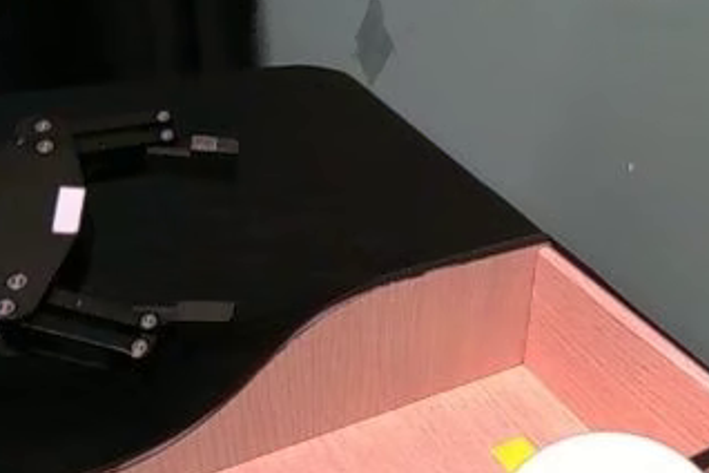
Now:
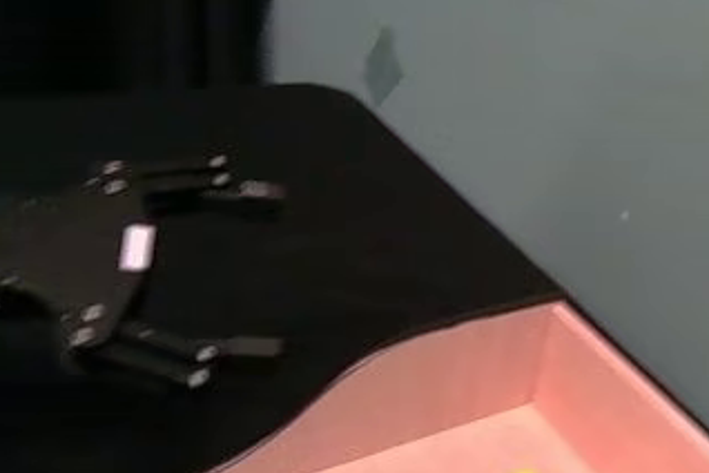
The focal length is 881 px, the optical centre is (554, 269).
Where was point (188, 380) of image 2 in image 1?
[130, 352]
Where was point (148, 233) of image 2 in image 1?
[79, 194]
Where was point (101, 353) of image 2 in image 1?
[28, 326]
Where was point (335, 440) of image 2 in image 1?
[295, 413]
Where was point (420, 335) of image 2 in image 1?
[383, 287]
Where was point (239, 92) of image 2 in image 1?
[227, 78]
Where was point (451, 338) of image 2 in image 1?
[421, 289]
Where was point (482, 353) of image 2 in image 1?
[460, 307]
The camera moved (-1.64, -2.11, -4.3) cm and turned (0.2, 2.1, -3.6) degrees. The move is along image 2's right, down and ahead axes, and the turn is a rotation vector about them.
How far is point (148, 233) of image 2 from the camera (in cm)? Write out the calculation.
Same point in image 1: (79, 194)
Lens distortion: small
Corrected for the turn = (79, 194) rotated by (-0.2, -2.1, 3.6) degrees = (42, 164)
Parallax in x = 42 - 148 = -106 px
Pixels from centre = 42 - 554 = -512 px
Depth = (focal length · move right - pixels from centre · move ahead) / parallax = (881 · (-1.64) - (-512) · (-4.3)) / (-106) = (-1444.84 - 2201.6) / (-106) = -3646.44 / (-106) = 34.4 cm
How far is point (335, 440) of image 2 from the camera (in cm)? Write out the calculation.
Same point in image 1: (295, 413)
Lens distortion: small
Corrected for the turn = (295, 413) rotated by (-0.2, -2.1, 3.6) degrees = (251, 400)
Parallax in x = 251 - 335 = -84 px
Pixels from centre = 251 - 554 = -303 px
Depth = (focal length · move right - pixels from centre · move ahead) / parallax = (881 · (-1.64) - (-303) · (-4.3)) / (-84) = (-1444.84 - 1302.9) / (-84) = -2747.74 / (-84) = 32.7 cm
